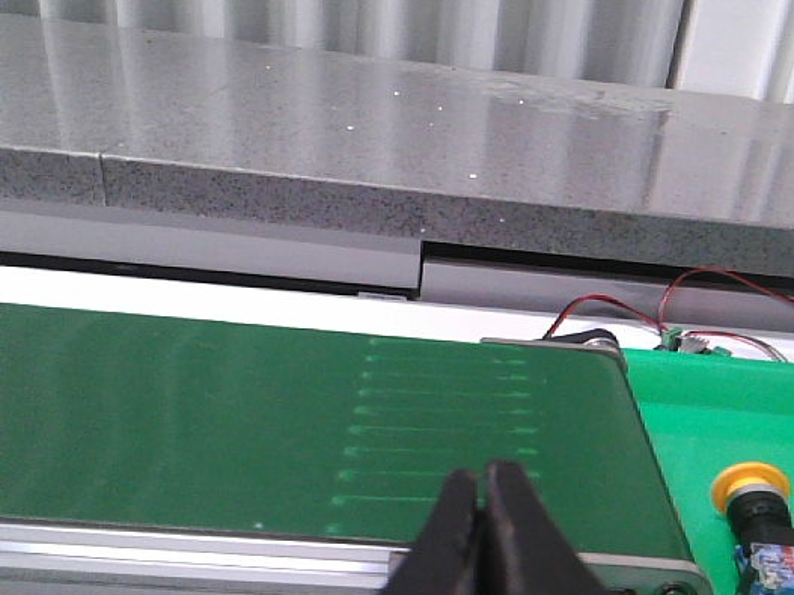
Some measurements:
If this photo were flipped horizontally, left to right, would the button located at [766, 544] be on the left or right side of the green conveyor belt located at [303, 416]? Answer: left
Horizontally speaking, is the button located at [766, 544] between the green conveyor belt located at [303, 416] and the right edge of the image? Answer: yes
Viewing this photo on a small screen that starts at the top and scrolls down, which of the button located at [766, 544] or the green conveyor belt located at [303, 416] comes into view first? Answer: the green conveyor belt
